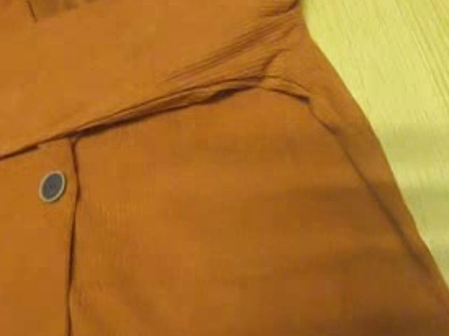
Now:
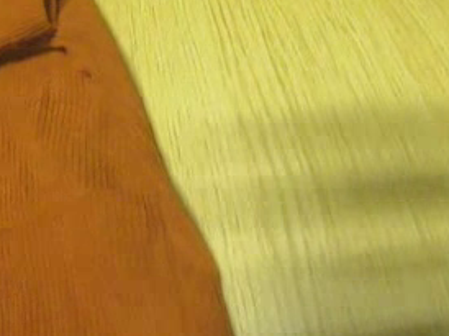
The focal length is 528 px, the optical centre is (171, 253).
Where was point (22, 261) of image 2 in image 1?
[287, 306]
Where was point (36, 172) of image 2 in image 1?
[293, 221]
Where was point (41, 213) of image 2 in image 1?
[303, 263]
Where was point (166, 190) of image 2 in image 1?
[419, 254]
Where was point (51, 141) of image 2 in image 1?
[304, 191]
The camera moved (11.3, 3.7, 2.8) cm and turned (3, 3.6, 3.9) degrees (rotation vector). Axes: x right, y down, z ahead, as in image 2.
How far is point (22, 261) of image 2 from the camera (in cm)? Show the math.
In image 1: (287, 306)
Lens distortion: too large to triangulate
Estimated depth ~ 23.5 cm
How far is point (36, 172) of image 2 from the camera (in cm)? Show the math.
In image 1: (293, 221)
Lens distortion: too large to triangulate
Estimated depth ~ 25.2 cm
